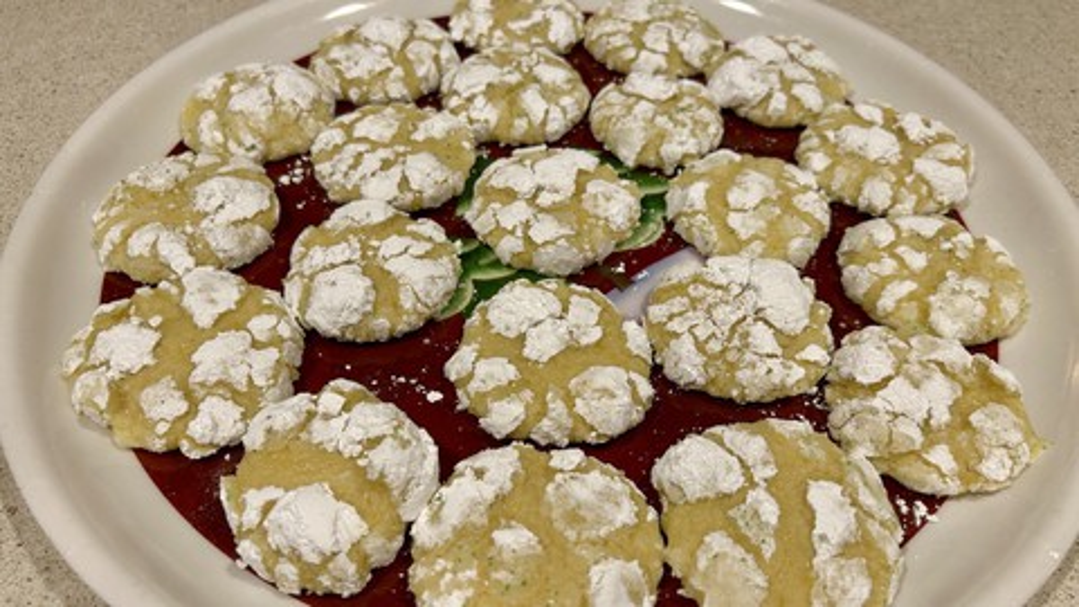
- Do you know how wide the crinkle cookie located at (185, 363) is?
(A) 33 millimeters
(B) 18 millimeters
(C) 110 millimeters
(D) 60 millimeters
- D
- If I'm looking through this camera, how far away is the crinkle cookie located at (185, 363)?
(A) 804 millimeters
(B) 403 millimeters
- B
